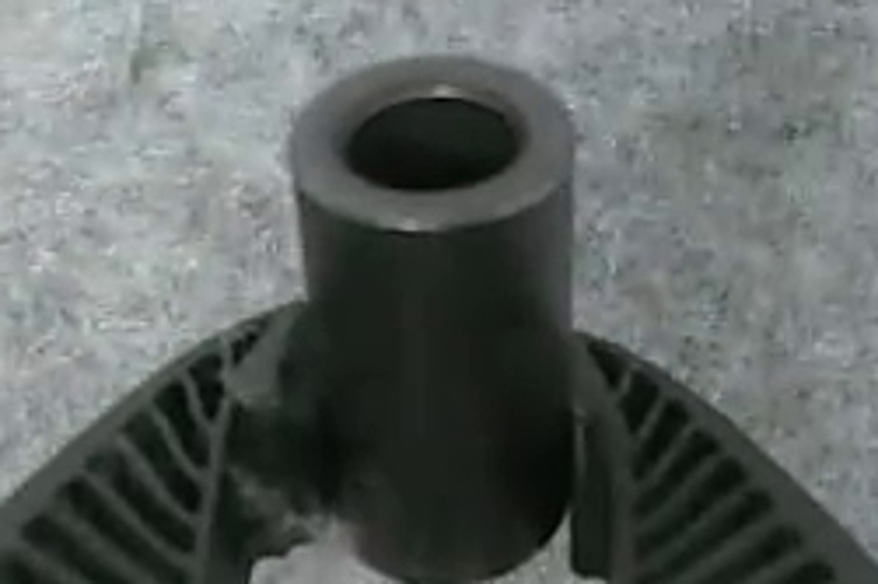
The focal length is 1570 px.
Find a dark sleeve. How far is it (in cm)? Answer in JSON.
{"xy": [435, 278], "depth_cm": 10.9}
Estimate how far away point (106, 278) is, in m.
0.253
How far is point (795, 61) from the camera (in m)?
0.268
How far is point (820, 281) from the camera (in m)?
0.252
